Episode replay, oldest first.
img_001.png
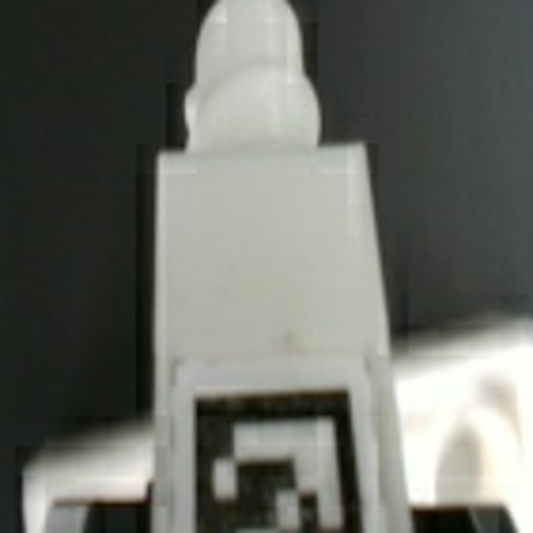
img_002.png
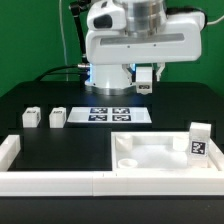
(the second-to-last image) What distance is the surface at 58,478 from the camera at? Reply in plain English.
Estimated at 7.7 in.
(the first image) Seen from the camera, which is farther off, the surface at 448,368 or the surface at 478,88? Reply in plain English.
That would be the surface at 478,88.
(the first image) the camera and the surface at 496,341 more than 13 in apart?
no
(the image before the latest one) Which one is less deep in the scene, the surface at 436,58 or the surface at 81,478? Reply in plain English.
The surface at 81,478.
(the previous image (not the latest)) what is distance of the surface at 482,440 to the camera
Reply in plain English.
The surface at 482,440 sits about 7.8 in away.
